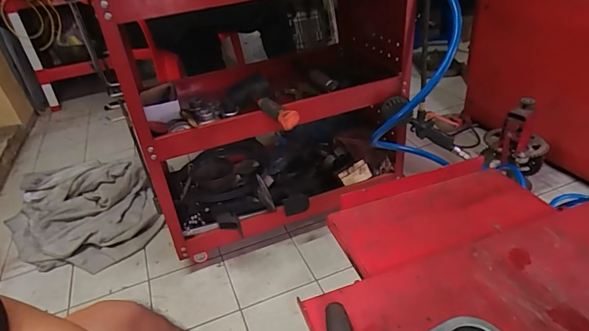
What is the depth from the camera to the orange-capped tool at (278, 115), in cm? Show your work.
Edge pixels: (260, 98), (294, 127)
Physical size across the line of sight ≈ 9.7 cm
Apparent size = √((294 - 260)² + (127 - 98)²) = 45 px
Focal length ≈ 400 px
Depth = focal length · physical size / apparent size = 400 · 9.7 / 45 = 86.2 cm
